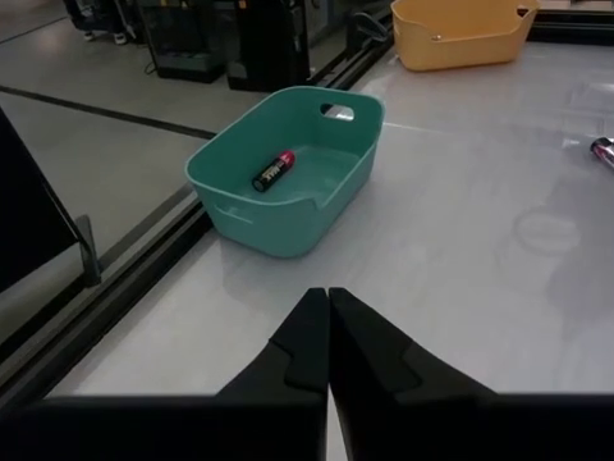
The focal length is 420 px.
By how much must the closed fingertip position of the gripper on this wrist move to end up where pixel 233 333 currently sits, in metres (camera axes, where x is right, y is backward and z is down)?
(-0.051, -0.144, 0.044)

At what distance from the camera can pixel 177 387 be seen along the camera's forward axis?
23.1 cm

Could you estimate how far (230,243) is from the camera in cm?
31.3

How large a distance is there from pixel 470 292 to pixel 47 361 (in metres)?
0.257

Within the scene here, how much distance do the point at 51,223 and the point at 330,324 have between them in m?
1.557

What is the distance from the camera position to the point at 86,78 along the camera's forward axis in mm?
2935

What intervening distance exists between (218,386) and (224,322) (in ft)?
0.142

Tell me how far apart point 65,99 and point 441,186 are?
303.5 centimetres

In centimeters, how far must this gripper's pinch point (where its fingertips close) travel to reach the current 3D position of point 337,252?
18.8

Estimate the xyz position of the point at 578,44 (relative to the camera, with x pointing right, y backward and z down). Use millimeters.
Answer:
(333, -522, -228)

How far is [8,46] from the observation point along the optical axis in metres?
3.684

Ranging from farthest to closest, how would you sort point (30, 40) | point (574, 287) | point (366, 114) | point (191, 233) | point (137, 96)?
1. point (30, 40)
2. point (137, 96)
3. point (366, 114)
4. point (191, 233)
5. point (574, 287)

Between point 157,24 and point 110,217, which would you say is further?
point 157,24

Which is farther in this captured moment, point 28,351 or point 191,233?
point 191,233

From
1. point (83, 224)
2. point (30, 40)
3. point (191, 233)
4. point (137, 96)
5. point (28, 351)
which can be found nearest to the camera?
point (28, 351)

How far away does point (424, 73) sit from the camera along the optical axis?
1.639 ft

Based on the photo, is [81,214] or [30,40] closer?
[81,214]

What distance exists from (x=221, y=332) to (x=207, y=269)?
0.056 m

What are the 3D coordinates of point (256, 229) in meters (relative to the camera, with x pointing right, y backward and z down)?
(-0.034, -0.275, 0.000)

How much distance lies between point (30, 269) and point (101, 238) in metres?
0.280

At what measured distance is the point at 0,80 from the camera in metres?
3.074

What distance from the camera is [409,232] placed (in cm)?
30.6

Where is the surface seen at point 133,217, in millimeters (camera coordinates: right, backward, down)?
(-715, -1668, -55)

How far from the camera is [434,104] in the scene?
0.442 metres

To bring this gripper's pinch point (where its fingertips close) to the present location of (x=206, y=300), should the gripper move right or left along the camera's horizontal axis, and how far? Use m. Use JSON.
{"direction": "left", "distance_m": 0.072}

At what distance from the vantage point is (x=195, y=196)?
1.102 ft

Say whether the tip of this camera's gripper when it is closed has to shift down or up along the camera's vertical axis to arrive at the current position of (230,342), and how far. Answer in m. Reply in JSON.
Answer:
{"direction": "down", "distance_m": 0.048}
